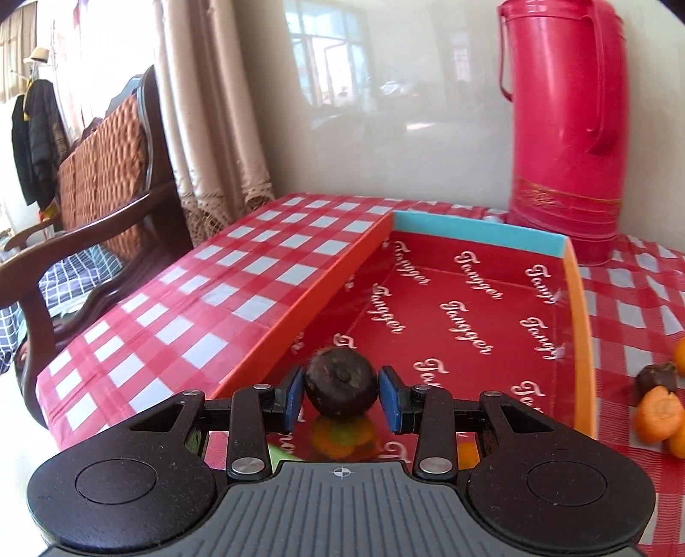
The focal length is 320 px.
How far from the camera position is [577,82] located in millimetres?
179

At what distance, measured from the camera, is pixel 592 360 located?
11.9cm

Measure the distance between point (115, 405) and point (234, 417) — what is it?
209mm

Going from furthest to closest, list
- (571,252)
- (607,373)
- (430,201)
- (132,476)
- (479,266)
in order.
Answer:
1. (430,201)
2. (479,266)
3. (571,252)
4. (607,373)
5. (132,476)

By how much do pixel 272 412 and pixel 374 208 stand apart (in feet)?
1.350

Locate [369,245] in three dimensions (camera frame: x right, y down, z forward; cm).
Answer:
(2.3, -4.2, 26.2)

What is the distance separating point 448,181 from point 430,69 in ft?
0.594

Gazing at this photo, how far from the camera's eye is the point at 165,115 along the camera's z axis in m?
0.482

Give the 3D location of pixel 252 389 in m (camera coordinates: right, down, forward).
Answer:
(-0.029, 0.030, 0.098)

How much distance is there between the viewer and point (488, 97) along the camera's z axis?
0.355 m

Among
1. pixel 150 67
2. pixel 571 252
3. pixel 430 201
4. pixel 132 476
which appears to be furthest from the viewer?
pixel 150 67

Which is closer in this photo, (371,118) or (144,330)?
(144,330)

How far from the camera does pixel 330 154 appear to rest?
1.786ft

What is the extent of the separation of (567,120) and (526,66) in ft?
0.226

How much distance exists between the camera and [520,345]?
20.7 centimetres

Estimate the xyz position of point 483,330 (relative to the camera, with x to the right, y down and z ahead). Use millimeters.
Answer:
(107, 26, 227)

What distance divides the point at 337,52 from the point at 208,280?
1.387 ft

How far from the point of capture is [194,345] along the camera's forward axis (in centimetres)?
25.9

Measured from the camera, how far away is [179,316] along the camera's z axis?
0.297m

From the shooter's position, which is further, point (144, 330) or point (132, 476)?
point (144, 330)

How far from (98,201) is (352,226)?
3.299 ft

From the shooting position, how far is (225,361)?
238 mm

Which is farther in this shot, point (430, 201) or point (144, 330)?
point (430, 201)
